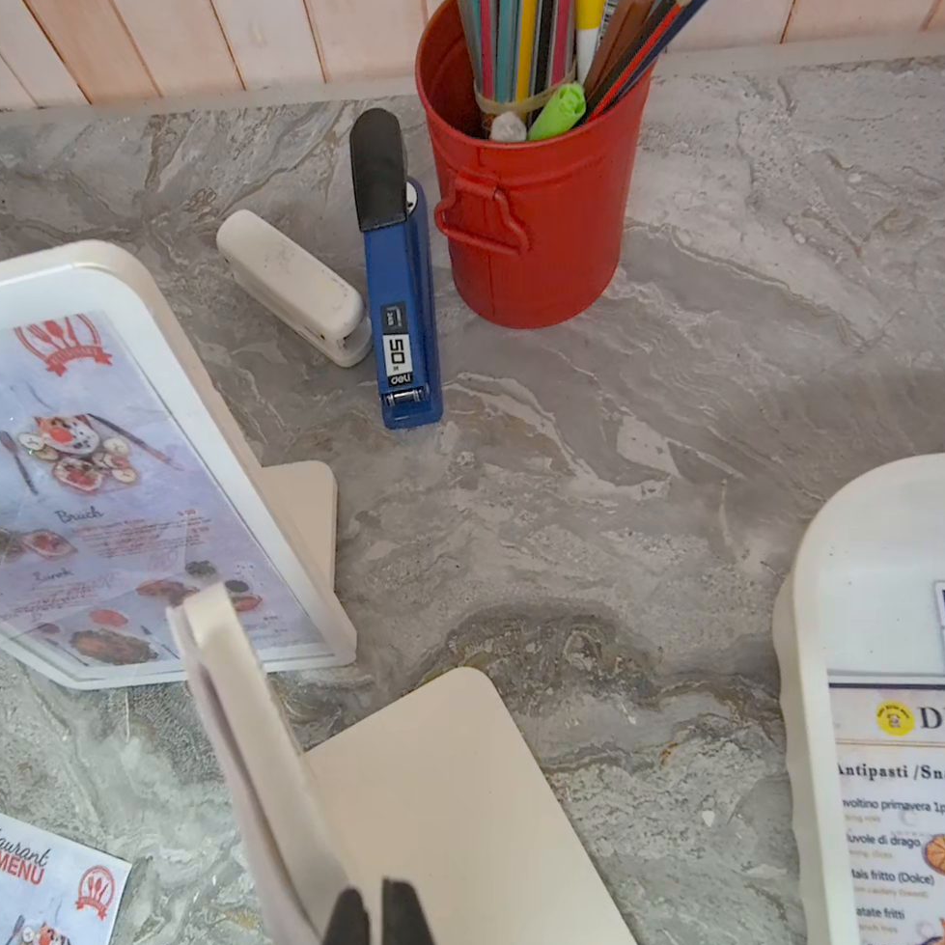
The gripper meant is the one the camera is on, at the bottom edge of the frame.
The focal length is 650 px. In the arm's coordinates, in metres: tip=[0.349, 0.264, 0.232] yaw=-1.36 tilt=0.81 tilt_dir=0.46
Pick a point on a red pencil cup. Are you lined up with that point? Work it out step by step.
Red pencil cup: pixel (530, 204)
Where the gripper would land if lowered vertically: (502, 829)
Error right in the picture ≈ 0.030 m
Error up in the picture ≈ 0.238 m
Picture right, in the arm's axes = (cos(yaw), sin(yaw)) = (cos(-1.36), sin(-1.36)) = (0.209, -0.978)
Picture up, in the arm's axes = (-sin(yaw), cos(yaw)) = (0.978, 0.209)
Move = error right · picture right + error up · picture up = 0.030 · (0.209, -0.978) + 0.238 · (0.978, 0.209) = (0.239, 0.020) m
Goal = tip + move = (0.349, 0.264) + (0.239, 0.020) = (0.588, 0.284) m
Distance to move = √(0.239² + 0.020²) = 0.240 m
Lined up (within 0.02 m)? 0.240 ≥ 0.02, so no
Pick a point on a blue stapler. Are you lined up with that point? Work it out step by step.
Blue stapler: pixel (389, 199)
Where the gripper would land if lowered vertically: (502, 829)
Error right in the picture ≈ -0.039 m
Error up in the picture ≈ 0.289 m
Picture right, in the arm's axes = (cos(yaw), sin(yaw)) = (cos(-1.36), sin(-1.36)) = (0.209, -0.978)
Picture up, in the arm's axes = (-sin(yaw), cos(yaw)) = (0.978, 0.209)
Move = error right · picture right + error up · picture up = -0.039 · (0.209, -0.978) + 0.289 · (0.978, 0.209) = (0.274, 0.099) m
Goal = tip + move = (0.349, 0.264) + (0.274, 0.099) = (0.623, 0.363) m
Distance to move = √(0.274² + 0.099²) = 0.291 m
Lined up (within 0.02 m)? 0.291 ≥ 0.02, so no
